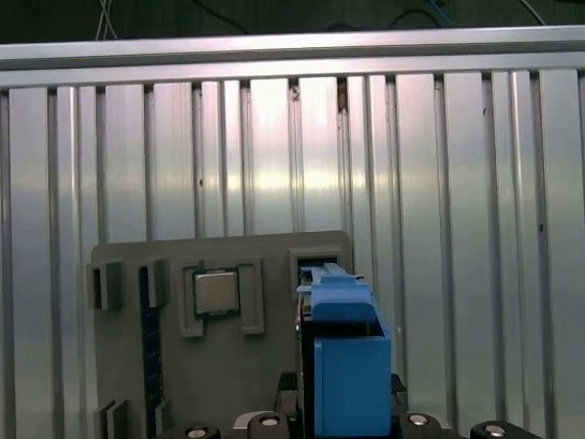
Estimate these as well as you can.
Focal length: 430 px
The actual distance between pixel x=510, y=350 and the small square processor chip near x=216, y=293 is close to 242 millimeters.
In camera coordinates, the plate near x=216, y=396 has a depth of 336 millimeters.
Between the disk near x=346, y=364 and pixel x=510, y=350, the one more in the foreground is the disk near x=346, y=364.
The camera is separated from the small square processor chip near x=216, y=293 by 329 millimeters.
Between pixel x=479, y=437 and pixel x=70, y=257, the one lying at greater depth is pixel x=70, y=257.
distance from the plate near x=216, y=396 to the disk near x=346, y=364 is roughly 257 millimeters
